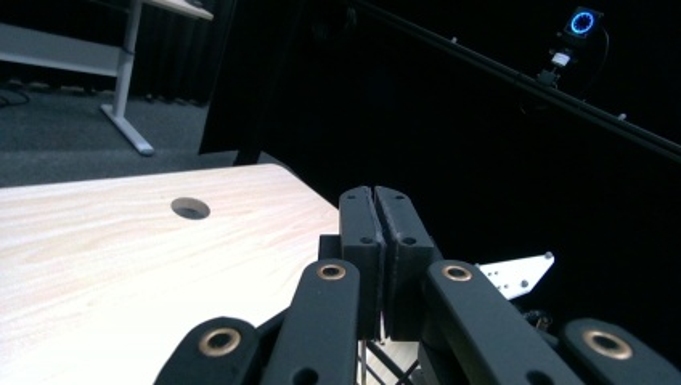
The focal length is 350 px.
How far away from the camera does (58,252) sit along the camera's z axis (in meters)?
0.323

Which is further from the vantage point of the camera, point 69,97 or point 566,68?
point 69,97

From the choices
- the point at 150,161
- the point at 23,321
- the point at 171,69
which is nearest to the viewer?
the point at 23,321

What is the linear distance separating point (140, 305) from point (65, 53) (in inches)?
68.55

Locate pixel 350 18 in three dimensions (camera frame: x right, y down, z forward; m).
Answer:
(0.051, -0.733, 1.462)

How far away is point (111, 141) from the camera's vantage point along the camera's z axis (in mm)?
1658

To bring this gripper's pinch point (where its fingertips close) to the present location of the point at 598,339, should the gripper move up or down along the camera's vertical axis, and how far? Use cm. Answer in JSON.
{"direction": "down", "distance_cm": 1.7}

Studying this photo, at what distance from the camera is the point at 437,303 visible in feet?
0.217

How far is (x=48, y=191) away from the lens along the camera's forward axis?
382 mm

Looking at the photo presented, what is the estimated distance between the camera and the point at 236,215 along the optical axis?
491 millimetres

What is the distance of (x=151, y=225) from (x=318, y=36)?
1385 mm

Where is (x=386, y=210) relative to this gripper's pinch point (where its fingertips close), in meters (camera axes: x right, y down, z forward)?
(0.002, -0.002, -0.019)

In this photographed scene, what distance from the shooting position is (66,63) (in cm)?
154.9

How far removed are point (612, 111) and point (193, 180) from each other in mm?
1195

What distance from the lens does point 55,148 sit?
1.439m

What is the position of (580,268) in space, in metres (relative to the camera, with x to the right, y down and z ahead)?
(0.793, 0.252, 1.131)

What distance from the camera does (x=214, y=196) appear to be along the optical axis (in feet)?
1.671

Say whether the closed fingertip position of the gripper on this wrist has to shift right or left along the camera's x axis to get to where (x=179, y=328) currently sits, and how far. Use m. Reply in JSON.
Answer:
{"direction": "left", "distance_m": 0.155}

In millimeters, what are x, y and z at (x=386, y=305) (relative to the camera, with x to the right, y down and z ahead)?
(11, 27, 83)

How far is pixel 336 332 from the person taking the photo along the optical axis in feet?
0.177

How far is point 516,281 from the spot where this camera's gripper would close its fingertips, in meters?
0.293

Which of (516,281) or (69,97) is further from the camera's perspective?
(69,97)

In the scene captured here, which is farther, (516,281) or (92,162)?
(92,162)

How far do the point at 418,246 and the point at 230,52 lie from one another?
153.3 cm

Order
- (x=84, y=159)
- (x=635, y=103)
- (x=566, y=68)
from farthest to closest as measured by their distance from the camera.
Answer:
(x=84, y=159), (x=566, y=68), (x=635, y=103)

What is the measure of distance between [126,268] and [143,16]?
209.0 centimetres

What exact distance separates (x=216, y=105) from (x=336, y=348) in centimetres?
159.8
